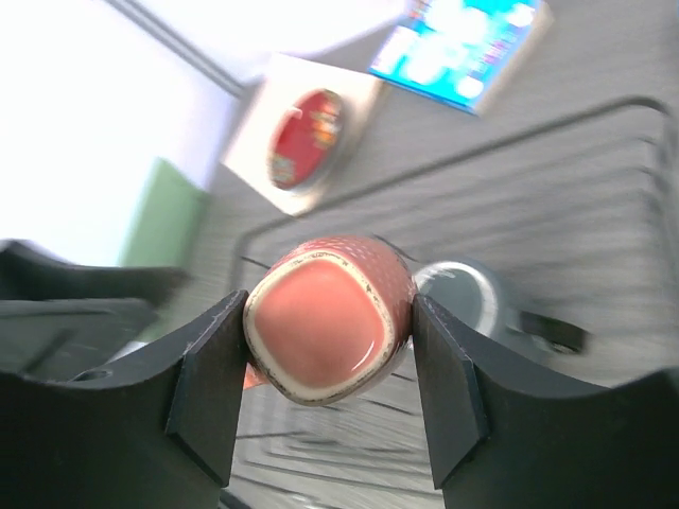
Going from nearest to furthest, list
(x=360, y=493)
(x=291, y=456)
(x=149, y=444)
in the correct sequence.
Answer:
(x=149, y=444) → (x=360, y=493) → (x=291, y=456)

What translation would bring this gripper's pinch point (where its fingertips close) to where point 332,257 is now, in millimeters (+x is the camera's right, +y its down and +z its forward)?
(0, -17, -26)

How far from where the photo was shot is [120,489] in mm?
61

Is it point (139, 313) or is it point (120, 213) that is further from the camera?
point (120, 213)

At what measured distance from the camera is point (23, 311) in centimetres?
17.7

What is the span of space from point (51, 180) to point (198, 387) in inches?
29.37

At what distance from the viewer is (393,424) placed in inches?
15.92

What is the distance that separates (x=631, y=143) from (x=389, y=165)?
25.7 centimetres

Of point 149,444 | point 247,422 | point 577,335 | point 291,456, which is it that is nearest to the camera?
point 149,444

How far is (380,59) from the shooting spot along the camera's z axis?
57.5 centimetres

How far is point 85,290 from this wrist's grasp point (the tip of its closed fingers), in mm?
206

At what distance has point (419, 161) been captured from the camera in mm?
498

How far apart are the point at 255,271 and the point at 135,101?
419 mm

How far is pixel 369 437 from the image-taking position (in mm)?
416

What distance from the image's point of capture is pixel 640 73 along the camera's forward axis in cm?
36.8

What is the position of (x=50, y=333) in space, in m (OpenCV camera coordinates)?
(-0.127, 0.035, 0.180)

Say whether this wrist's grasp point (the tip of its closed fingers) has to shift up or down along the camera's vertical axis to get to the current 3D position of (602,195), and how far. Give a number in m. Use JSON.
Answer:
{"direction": "up", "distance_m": 0.068}

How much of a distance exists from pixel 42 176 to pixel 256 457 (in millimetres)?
551

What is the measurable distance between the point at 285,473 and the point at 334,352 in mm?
415

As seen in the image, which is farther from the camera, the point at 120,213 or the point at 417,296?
the point at 120,213

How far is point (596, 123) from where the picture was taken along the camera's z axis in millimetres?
377

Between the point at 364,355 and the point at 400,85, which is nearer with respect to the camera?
the point at 364,355

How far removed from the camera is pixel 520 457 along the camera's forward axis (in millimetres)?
60

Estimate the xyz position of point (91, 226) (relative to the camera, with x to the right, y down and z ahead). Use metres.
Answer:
(-0.431, -0.048, 0.713)

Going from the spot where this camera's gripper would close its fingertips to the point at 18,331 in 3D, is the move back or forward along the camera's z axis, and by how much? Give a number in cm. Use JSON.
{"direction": "forward", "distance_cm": 2.7}

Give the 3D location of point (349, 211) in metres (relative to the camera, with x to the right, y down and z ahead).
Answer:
(0.011, -0.056, 0.546)

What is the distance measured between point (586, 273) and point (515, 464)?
1.084 feet
